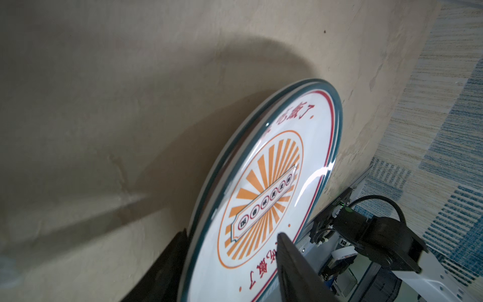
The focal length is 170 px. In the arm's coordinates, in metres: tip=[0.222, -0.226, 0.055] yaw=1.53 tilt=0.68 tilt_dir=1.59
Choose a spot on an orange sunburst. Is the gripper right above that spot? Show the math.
Orange sunburst: pixel (260, 183)
Where the gripper would land: (219, 225)
Offset right in the picture ≈ 0.044 m
Offset up in the picture ≈ 0.006 m
Picture right, in the arm's axes = (cos(yaw), sin(yaw)) = (cos(1.53), sin(1.53)) = (0.041, 0.999)
Picture up, in the arm's axes = (-sin(yaw), cos(yaw)) = (-0.999, 0.041)
Move = offset right * picture right + offset up * picture up = 0.044 * (0.041, 0.999) + 0.006 * (-0.999, 0.041) = (-0.004, 0.044) m
New position = tip + move = (0.222, -0.226) + (-0.004, 0.044) = (0.218, -0.182) m
Distance to move = sqrt((-0.004)^2 + 0.044^2) = 0.044 m
Lined up (within 0.02 m)? 0.044 >= 0.02, so no
